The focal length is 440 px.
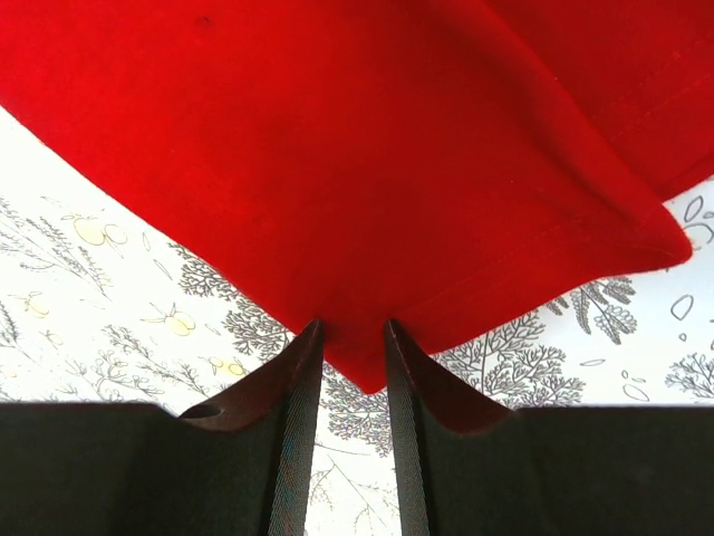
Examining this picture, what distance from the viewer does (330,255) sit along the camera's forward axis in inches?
5.33

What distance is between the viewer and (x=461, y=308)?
0.136 meters

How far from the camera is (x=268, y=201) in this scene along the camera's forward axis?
0.421ft

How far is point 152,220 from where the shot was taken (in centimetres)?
14.0

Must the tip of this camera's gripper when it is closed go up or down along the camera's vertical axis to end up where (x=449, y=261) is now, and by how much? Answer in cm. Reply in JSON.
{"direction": "up", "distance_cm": 2.2}

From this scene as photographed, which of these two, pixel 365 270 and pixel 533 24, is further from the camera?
pixel 365 270

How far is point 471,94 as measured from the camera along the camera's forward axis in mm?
101

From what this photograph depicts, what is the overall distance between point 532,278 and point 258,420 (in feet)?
0.295

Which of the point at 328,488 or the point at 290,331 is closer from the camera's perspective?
the point at 290,331

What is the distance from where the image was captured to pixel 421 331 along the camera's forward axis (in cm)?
14.5

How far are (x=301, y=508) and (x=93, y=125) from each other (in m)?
0.115

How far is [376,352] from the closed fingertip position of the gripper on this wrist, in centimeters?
1.4

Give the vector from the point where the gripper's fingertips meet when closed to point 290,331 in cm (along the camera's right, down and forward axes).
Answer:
(-2.3, 0.2, 1.0)

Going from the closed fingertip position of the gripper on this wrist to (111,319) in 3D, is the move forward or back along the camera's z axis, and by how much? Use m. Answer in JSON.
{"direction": "forward", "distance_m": 0.034}

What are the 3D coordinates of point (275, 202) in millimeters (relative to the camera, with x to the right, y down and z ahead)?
(-24, -21, 128)

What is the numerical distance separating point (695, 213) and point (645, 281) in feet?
0.074

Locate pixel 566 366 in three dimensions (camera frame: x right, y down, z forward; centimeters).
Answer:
(7.1, 3.2, 14.8)

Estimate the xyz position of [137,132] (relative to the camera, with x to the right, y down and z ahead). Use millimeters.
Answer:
(-61, -39, 122)

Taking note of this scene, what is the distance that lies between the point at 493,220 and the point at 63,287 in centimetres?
16.8

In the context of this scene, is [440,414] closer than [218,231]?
Yes

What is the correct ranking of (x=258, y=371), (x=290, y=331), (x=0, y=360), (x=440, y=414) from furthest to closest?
(x=0, y=360)
(x=290, y=331)
(x=258, y=371)
(x=440, y=414)

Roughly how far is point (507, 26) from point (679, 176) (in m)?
0.053

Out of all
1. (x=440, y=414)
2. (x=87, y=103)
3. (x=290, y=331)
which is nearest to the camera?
(x=440, y=414)

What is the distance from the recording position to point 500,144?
0.348 feet

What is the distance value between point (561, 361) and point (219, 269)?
12.0cm

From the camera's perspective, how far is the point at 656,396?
5.83 inches

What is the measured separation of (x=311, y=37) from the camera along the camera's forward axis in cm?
9.9
